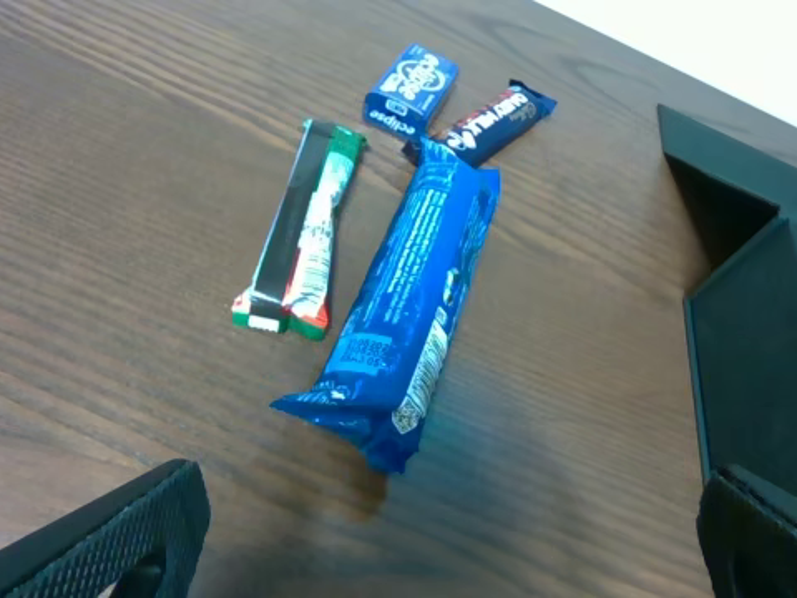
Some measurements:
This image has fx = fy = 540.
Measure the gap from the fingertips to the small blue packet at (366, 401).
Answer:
approx. 9.5 centimetres
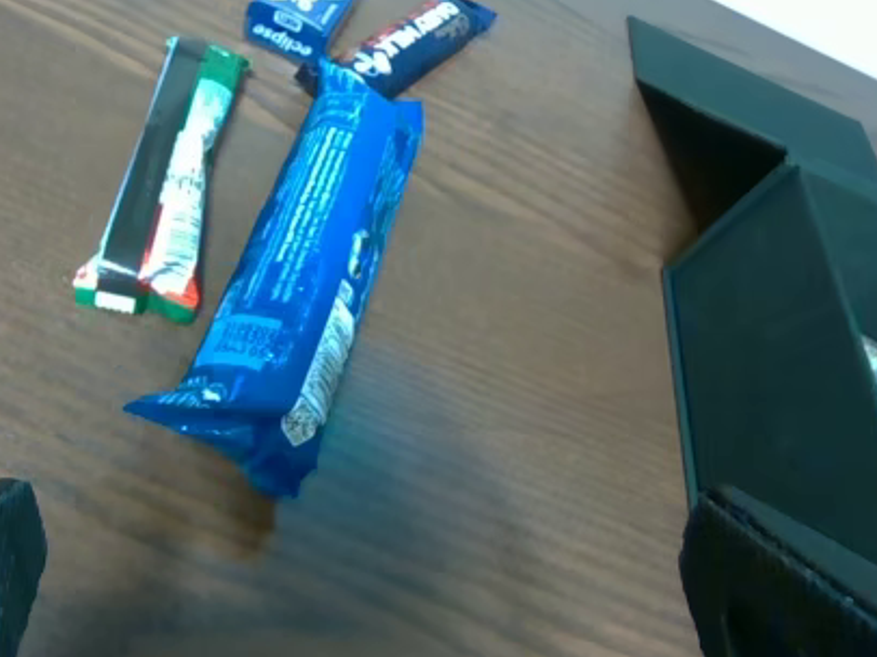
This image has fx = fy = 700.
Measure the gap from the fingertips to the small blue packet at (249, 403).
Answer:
approx. 9.5 centimetres
